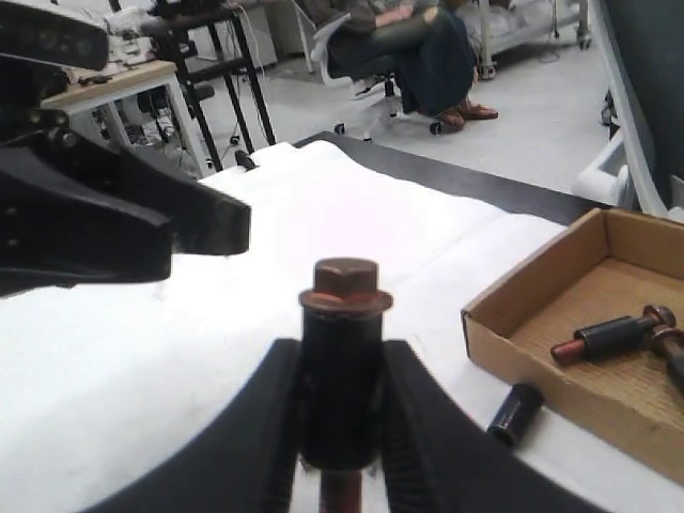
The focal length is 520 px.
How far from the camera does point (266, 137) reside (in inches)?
88.32

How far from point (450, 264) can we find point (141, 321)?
269mm

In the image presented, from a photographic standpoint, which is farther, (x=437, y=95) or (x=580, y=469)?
(x=437, y=95)

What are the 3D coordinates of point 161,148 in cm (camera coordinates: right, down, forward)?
(-110.7, -52.0, 323.3)

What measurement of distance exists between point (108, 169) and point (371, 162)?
1.482 feet

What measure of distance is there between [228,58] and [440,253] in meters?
1.878

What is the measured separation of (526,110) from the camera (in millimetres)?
2814

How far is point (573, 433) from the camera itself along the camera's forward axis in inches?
11.02

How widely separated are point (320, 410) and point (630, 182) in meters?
0.790

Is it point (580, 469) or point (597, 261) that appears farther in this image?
point (597, 261)

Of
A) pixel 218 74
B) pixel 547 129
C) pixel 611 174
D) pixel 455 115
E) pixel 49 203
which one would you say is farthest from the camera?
pixel 455 115

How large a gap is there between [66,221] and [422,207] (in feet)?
1.295

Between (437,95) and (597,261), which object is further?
(437,95)

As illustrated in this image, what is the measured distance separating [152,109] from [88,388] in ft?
9.095

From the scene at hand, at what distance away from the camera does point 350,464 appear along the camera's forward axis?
10.6 centimetres

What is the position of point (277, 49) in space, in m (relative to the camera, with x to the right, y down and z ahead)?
(-0.650, -1.837, 5.279)

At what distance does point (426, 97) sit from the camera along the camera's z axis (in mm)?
2666

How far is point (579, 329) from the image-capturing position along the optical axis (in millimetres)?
321

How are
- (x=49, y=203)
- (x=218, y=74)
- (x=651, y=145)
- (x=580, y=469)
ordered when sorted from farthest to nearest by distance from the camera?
(x=218, y=74)
(x=651, y=145)
(x=580, y=469)
(x=49, y=203)

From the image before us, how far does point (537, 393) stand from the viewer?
29.2 centimetres

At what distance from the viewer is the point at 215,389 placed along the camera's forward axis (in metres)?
0.364

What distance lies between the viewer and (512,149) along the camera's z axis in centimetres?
241.9

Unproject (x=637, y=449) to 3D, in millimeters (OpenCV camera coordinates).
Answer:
(143, 105, 256)
